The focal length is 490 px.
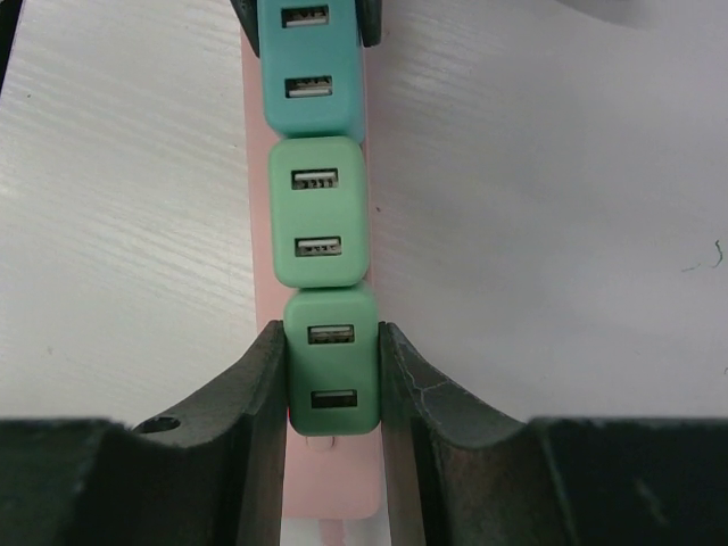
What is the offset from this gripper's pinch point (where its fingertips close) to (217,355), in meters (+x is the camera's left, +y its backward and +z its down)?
(0.056, -0.066, 0.019)

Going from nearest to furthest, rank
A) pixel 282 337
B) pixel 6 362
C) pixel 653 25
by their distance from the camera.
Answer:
1. pixel 282 337
2. pixel 653 25
3. pixel 6 362

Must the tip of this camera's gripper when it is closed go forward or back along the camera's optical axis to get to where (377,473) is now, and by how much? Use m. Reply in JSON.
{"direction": "forward", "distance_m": 0.037}

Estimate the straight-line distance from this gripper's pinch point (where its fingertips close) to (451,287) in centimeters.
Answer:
7.5

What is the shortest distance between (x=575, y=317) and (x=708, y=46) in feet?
0.380

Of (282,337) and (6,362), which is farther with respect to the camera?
(6,362)

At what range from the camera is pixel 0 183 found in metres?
0.210

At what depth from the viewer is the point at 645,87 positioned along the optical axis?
7.75 inches

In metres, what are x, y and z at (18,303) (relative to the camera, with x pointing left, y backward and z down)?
(0.158, -0.216, 0.014)

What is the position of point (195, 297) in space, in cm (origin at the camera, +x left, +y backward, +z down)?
(7.4, -21.2, 1.1)

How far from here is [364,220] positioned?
0.433ft

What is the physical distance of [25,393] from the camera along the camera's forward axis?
220 mm

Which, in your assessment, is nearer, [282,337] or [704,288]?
[282,337]

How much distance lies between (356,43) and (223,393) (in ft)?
0.308

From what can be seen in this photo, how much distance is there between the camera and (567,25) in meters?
0.195

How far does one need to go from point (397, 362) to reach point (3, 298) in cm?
20.4

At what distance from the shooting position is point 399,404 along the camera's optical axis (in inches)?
3.46

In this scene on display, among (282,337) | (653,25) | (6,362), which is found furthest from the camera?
(6,362)

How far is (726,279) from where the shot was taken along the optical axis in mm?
204

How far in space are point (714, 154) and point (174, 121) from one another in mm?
219

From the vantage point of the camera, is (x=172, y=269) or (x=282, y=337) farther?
(x=172, y=269)

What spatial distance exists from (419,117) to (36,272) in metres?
0.182

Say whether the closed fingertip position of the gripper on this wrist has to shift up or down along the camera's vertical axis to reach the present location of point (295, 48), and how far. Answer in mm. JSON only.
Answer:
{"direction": "up", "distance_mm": 76}

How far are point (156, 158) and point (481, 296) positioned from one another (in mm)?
150

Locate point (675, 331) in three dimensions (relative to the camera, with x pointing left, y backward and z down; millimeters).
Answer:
(-128, -207, 24)

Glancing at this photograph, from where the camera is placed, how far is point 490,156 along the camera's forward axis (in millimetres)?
202

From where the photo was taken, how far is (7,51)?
204mm
